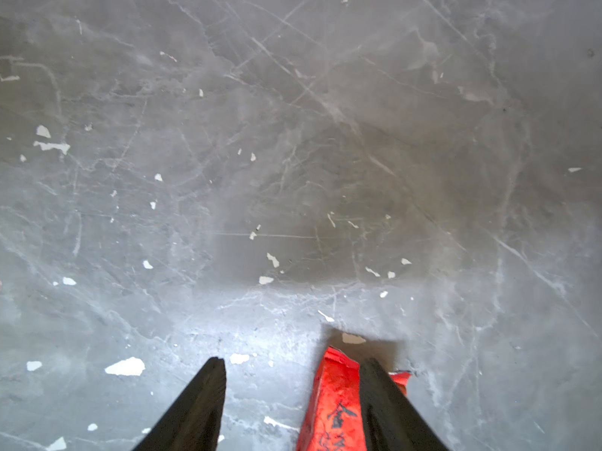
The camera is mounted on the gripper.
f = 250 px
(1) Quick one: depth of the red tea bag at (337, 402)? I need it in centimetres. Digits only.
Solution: 15.7
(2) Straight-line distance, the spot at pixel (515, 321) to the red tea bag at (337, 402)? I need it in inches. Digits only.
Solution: 5.5
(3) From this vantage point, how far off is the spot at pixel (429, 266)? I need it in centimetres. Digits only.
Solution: 18.3
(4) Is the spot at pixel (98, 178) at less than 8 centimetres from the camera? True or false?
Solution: false
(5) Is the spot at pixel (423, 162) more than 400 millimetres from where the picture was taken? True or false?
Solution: false
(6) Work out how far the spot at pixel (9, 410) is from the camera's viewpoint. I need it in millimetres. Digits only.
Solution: 166
